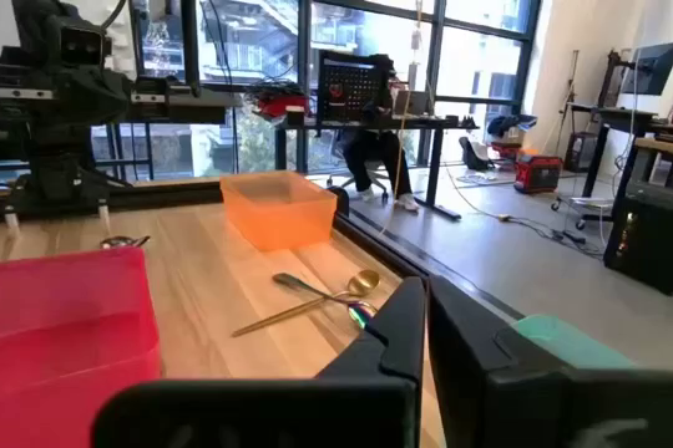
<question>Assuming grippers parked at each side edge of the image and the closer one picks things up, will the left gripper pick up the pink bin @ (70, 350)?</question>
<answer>yes</answer>
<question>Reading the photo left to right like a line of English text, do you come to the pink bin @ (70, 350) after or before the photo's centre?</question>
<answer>before</answer>
